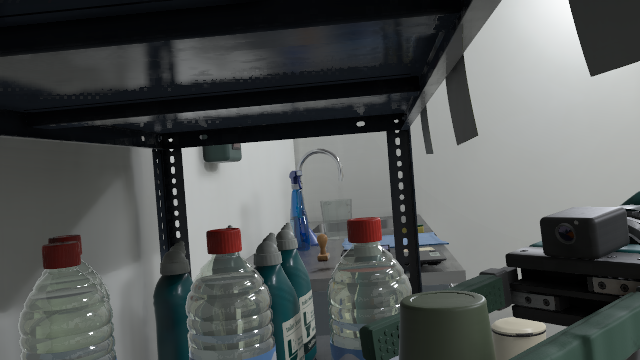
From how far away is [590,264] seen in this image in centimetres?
31.0

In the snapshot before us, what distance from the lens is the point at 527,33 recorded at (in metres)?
3.034

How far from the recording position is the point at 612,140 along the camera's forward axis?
300.4 cm

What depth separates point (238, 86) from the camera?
0.620 meters

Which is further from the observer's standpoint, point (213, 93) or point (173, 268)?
point (173, 268)

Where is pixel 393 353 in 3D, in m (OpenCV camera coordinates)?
(0.035, 0.084, 0.291)

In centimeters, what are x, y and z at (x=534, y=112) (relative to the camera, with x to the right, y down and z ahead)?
(107.7, -33.9, 303.8)

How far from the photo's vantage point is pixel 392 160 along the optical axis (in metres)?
1.083

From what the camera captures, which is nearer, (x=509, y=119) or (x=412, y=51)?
(x=412, y=51)

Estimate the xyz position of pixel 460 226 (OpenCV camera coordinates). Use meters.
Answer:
(0.717, 0.237, 3.087)

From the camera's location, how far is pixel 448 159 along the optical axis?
308.6cm

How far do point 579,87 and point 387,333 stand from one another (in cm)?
305.0

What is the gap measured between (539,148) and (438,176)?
519mm

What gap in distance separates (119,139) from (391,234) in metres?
1.475

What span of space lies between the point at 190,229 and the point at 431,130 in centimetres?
194.6

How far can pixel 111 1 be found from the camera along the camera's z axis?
12.01 inches

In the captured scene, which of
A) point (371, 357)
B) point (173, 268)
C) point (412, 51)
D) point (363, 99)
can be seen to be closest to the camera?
point (371, 357)

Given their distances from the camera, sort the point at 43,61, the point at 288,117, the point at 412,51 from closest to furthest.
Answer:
the point at 43,61 < the point at 412,51 < the point at 288,117

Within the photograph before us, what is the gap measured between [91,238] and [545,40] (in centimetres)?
269.0

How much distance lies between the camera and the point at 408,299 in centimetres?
25.9

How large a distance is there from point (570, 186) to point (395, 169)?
2245mm

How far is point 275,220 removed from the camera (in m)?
2.476

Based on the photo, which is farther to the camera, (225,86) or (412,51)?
(225,86)
